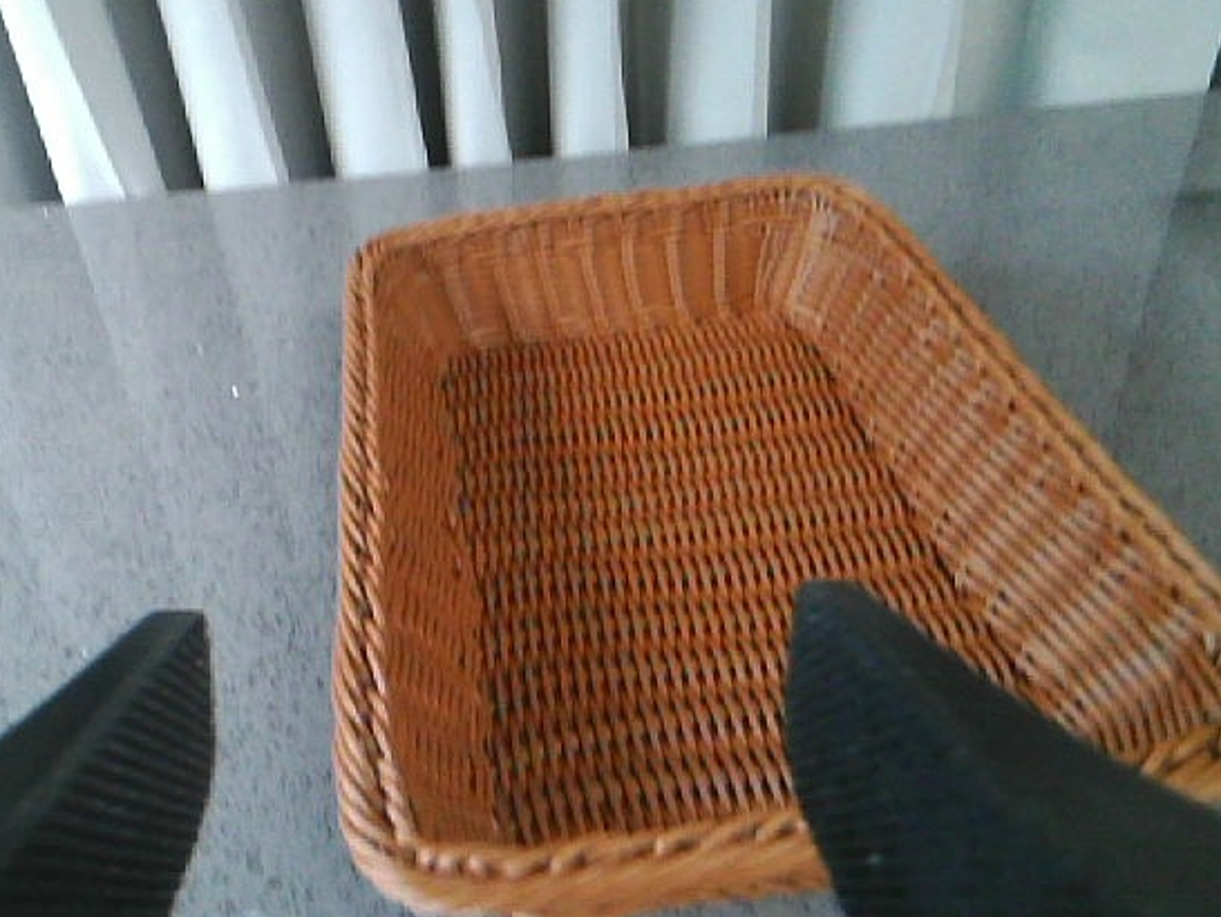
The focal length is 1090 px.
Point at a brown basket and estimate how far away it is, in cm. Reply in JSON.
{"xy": [638, 412], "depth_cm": 47.2}
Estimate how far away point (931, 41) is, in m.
0.706
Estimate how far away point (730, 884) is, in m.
0.244
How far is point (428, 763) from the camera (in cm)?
29.5
